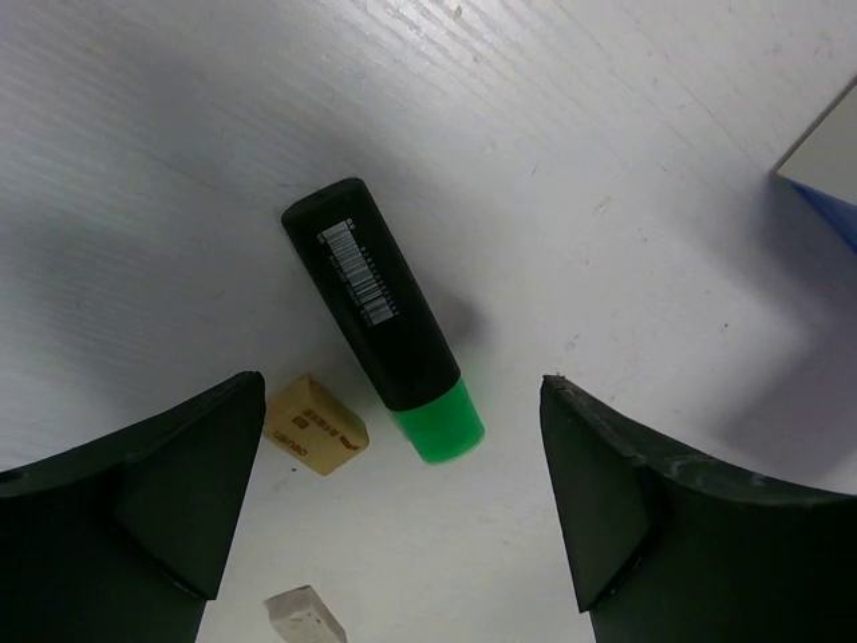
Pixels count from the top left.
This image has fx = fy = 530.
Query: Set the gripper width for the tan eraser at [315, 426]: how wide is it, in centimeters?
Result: Somewhere near 2.4 cm.
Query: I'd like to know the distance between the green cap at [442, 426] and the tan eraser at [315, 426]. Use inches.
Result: Somewhere around 1.7 in.
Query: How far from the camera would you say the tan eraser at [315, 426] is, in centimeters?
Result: I'd say 17.1 cm.
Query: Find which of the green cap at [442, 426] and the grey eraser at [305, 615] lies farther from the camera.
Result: That would be the grey eraser.
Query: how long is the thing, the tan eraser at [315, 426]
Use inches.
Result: Probably 1.4 in.
